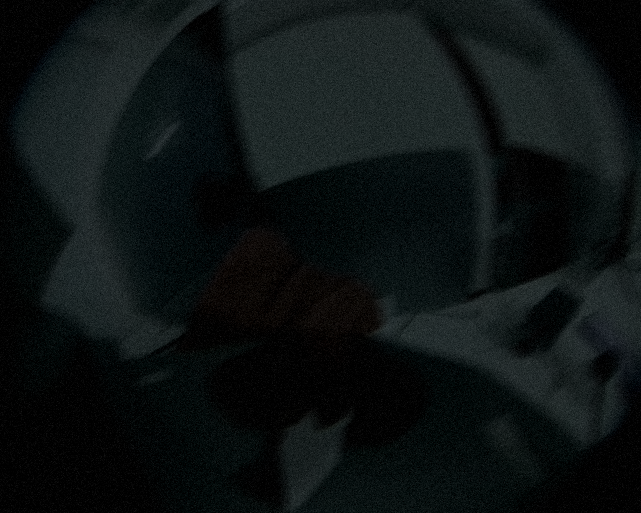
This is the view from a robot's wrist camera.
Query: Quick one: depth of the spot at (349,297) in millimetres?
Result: Approximately 88 millimetres.
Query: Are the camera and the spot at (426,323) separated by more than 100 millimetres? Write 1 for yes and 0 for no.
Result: 1
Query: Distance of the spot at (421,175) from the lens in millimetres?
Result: Approximately 162 millimetres.
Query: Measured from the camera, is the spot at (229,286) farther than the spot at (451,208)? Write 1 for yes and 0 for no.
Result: 0
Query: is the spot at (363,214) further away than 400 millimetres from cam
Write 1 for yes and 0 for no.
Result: 0
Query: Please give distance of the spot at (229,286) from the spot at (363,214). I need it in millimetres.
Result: Approximately 175 millimetres.
